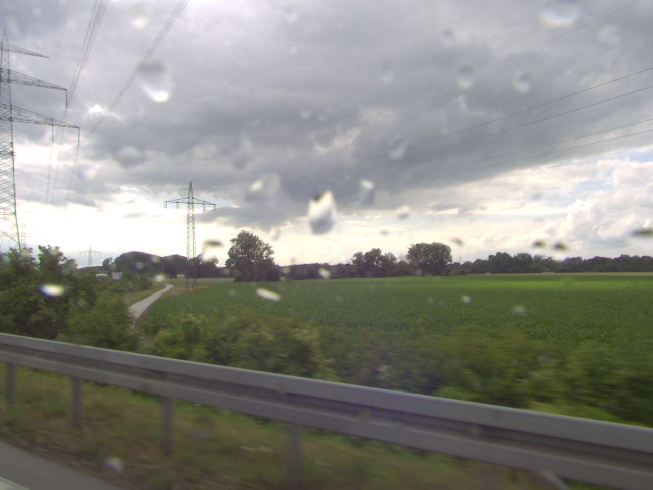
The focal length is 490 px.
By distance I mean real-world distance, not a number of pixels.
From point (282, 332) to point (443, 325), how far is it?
3205cm

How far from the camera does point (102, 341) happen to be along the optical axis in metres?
9.28

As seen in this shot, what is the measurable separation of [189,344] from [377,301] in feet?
177

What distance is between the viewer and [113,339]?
367 inches

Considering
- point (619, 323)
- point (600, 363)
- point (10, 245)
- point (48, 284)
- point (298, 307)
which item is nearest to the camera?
point (10, 245)

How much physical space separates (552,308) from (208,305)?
39.7 m

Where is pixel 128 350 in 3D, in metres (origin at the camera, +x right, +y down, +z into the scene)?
(-3.78, 1.94, 9.36)

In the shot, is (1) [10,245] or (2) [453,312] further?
(2) [453,312]

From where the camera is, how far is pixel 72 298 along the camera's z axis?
11.7 m

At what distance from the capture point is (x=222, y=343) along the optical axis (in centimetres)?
989

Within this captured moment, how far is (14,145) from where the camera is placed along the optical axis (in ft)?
28.8

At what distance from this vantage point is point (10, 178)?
8.81 meters

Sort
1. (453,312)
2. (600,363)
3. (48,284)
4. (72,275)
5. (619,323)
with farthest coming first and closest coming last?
(453,312) → (619,323) → (600,363) → (72,275) → (48,284)

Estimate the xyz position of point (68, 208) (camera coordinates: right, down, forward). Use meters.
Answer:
(-4.83, -0.65, 9.20)

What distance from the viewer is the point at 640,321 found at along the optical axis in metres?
39.4

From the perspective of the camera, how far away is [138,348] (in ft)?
31.1

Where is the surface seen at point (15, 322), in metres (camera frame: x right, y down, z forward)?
(-6.63, 1.60, 10.45)

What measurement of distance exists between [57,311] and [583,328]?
35.1m

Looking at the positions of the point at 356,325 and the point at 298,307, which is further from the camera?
the point at 298,307

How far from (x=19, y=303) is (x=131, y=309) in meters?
2.86

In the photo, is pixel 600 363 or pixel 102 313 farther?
pixel 600 363

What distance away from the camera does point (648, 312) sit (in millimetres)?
46441

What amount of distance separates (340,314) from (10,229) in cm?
3788
